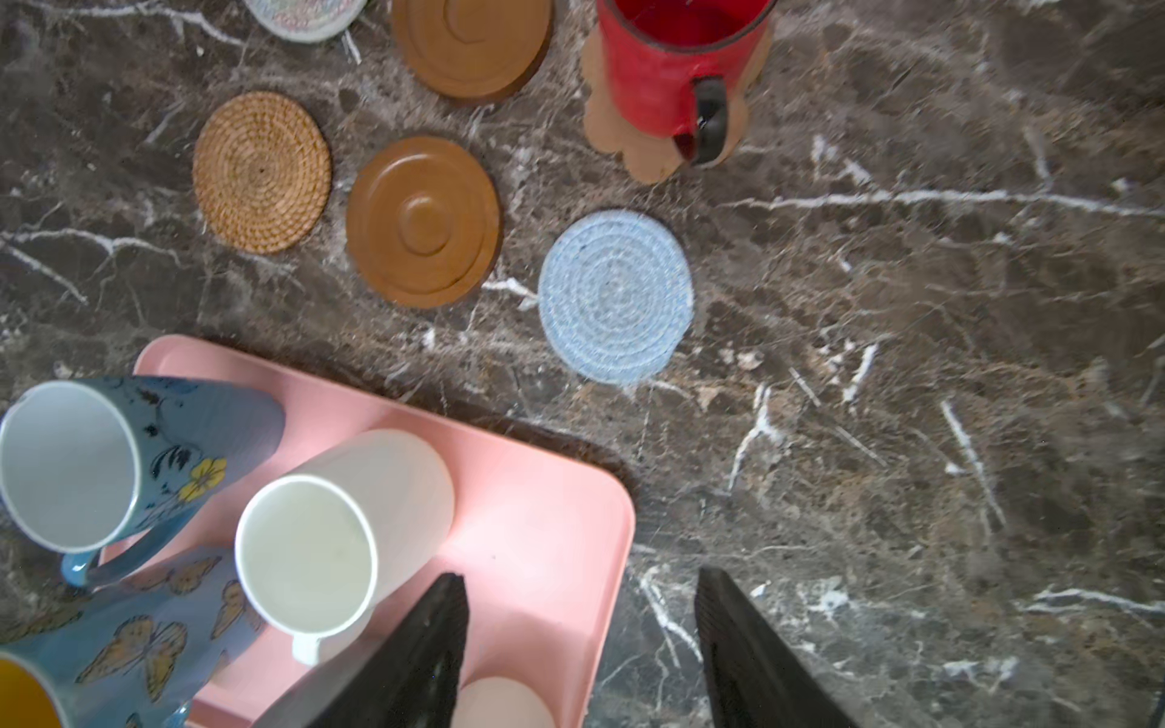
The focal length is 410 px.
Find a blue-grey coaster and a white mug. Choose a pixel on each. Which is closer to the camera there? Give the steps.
Blue-grey coaster: pixel (616, 279), depth ~ 27.3 cm
White mug: pixel (297, 542), depth ~ 23.8 cm
Comparison: 23.8 < 27.3
Closer to the camera: white mug
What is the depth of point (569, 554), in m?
0.285
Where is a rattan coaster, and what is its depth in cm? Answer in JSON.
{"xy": [261, 150], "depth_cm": 29.4}
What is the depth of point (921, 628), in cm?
26.9
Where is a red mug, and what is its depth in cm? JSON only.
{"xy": [673, 97], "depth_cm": 21.3}
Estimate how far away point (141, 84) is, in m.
0.306
